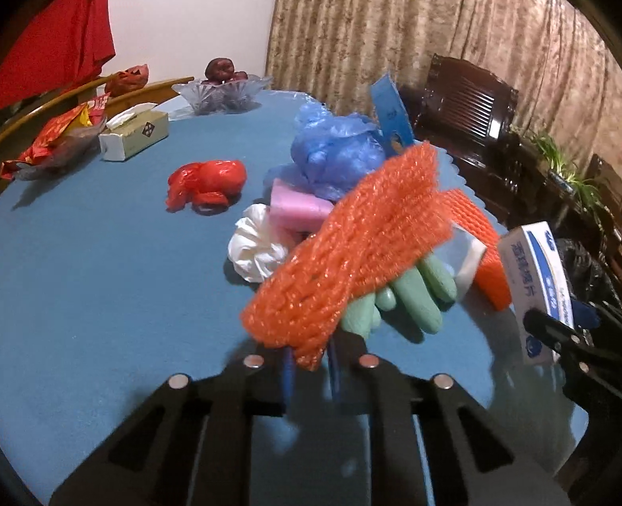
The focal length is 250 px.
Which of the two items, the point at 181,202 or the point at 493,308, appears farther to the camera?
the point at 181,202

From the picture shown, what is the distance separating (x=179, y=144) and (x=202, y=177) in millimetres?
221

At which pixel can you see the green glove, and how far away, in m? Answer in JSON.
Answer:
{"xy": [408, 297], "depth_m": 0.137}

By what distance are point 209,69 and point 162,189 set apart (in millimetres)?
451

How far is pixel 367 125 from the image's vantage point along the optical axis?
137mm

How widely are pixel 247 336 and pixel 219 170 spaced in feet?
0.498

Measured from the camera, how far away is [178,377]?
6.3 cm

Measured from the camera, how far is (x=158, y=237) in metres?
0.188

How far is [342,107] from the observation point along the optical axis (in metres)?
1.941

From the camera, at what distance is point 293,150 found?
14.9 cm

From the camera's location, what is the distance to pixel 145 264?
0.165 m

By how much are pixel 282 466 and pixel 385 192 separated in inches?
5.53

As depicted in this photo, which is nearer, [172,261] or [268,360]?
[268,360]

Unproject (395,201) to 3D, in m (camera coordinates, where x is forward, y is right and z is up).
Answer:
(0.110, 0.040, 0.024)

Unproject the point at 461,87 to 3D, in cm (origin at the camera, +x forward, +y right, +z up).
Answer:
(121.2, 108.4, 120.3)

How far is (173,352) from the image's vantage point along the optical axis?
0.398ft

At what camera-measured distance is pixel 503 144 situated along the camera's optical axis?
105.3 centimetres

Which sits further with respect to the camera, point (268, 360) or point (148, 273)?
point (148, 273)

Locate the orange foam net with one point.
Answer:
[348, 257]
